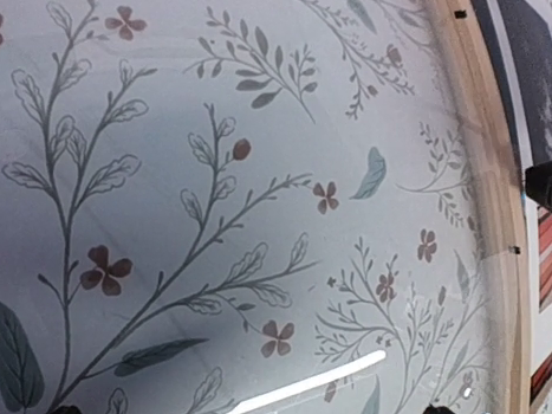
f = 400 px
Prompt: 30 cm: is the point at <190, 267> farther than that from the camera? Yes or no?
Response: No.

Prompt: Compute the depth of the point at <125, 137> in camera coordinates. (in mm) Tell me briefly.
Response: From the viewpoint of this photo, the point at <125, 137> is 109 mm away.

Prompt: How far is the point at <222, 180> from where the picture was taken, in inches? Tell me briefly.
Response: The distance between the lens and the point at <222, 180> is 4.9 in.

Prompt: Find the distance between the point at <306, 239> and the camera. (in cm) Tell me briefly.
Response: The depth of the point at <306, 239> is 14.2 cm.

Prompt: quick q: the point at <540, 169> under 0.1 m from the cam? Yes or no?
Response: No.

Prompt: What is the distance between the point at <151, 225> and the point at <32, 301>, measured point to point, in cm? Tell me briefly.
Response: The 3D distance between the point at <151, 225> and the point at <32, 301> comes to 4.0 cm.

